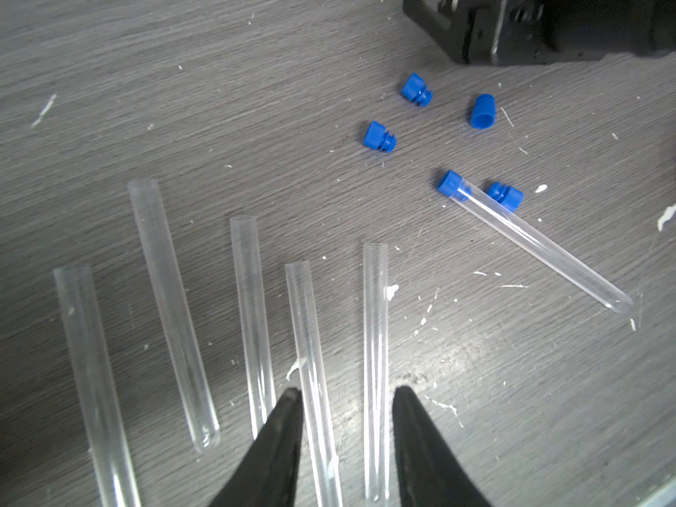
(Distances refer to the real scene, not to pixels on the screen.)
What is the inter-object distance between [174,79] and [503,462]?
32.1 centimetres

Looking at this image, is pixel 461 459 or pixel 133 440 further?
pixel 461 459

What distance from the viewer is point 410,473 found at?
76 mm

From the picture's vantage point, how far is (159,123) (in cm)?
18.1

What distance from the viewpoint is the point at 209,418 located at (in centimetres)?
16.9

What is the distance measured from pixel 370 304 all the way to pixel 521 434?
0.13 metres

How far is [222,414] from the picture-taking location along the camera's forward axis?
0.17 meters

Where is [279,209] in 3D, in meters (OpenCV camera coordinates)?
(-0.038, -0.027, 0.186)

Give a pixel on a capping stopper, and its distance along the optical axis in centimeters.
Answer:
[450, 182], 18.9 centimeters

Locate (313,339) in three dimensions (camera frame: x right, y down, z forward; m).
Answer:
(-0.015, 0.050, 0.180)

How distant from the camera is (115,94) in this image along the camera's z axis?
180mm

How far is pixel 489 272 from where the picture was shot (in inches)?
7.85

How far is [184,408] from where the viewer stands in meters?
0.17

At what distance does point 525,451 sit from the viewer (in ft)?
0.63

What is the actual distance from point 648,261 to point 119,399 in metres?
0.38

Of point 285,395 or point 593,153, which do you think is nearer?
point 285,395

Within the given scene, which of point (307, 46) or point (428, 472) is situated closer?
point (428, 472)

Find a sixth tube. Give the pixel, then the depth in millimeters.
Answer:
(539, 246), 205 millimeters

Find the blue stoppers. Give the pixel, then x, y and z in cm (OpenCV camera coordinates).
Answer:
[378,136], at (2.7, -7.3, 18.5)

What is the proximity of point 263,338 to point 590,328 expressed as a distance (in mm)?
231
